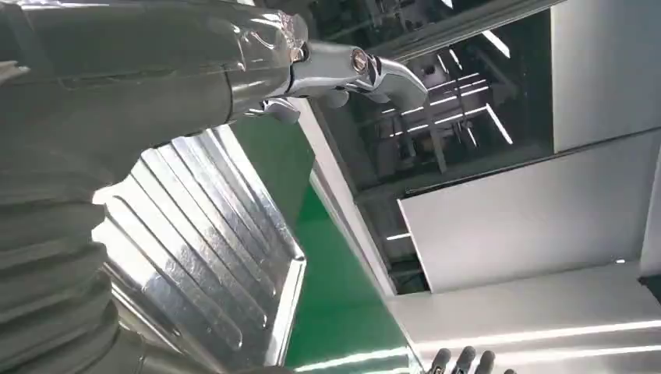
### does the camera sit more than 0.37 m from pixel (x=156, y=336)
No

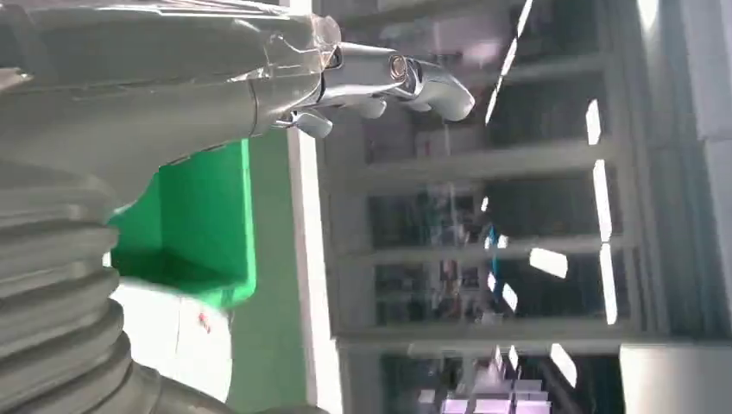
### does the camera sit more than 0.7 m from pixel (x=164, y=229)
No

